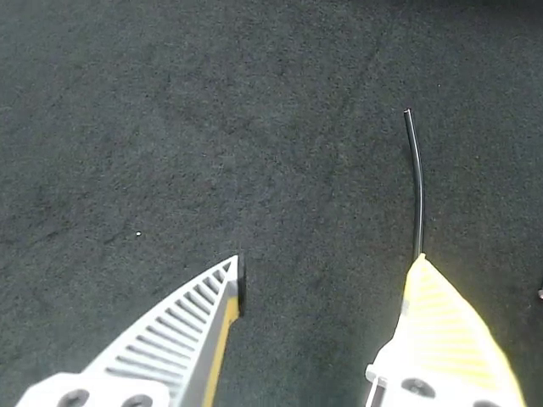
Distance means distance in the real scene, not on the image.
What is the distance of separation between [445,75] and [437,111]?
3.4 cm

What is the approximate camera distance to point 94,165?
23.2 centimetres

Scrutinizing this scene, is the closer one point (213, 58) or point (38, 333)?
point (38, 333)

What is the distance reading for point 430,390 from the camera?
72 millimetres

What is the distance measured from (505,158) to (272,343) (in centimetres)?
18.9

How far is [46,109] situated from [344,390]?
0.784 feet

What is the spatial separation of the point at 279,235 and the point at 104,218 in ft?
0.326

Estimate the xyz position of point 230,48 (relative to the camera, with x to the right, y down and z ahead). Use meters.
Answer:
(-0.023, -0.108, 0.275)

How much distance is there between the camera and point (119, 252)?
0.693 ft

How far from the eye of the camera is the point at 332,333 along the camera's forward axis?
0.656 feet

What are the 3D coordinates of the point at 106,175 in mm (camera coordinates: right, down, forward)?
(-92, -15, 229)

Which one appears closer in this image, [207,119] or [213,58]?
[207,119]

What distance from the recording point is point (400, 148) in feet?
0.814

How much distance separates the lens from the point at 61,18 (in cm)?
27.8

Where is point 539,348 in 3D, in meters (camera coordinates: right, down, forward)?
(0.146, 0.078, 0.202)

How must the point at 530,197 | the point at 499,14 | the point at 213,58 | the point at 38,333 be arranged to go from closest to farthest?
the point at 38,333
the point at 530,197
the point at 213,58
the point at 499,14

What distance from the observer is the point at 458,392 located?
0.232 ft

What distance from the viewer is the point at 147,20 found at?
281mm

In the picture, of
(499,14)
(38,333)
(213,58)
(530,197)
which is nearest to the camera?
(38,333)

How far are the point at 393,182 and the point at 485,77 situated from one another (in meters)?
0.117

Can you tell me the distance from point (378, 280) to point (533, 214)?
0.355 feet

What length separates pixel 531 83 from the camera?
0.908 ft

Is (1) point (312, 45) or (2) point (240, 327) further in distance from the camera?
(1) point (312, 45)
